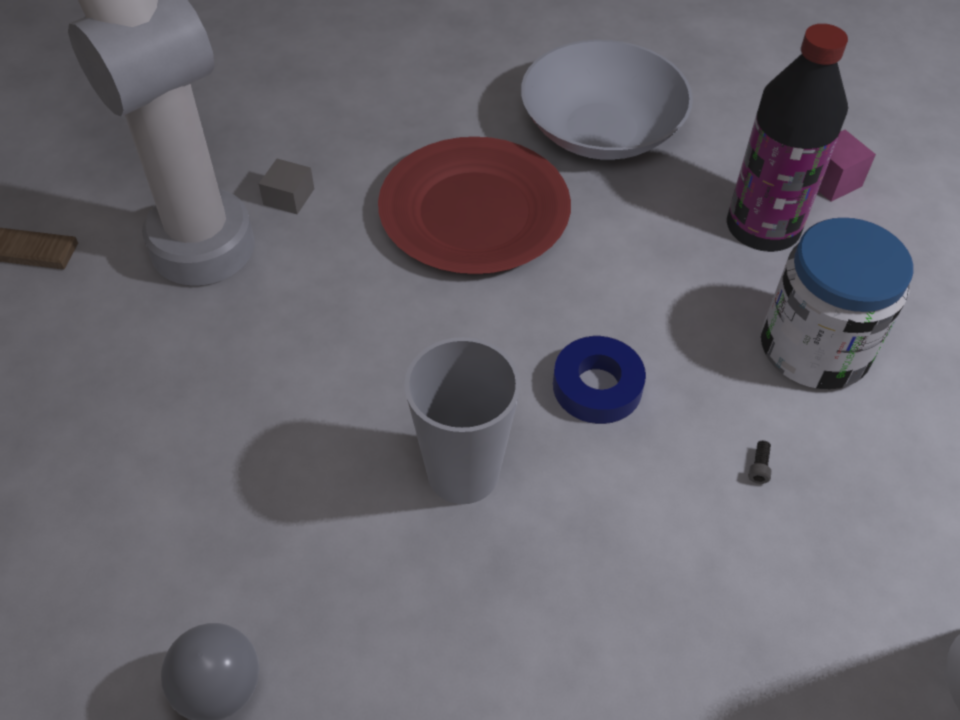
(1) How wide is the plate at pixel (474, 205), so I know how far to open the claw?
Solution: 0.163 meters
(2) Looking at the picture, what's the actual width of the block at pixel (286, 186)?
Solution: 0.044 meters
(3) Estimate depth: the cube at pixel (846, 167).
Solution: 0.858 meters
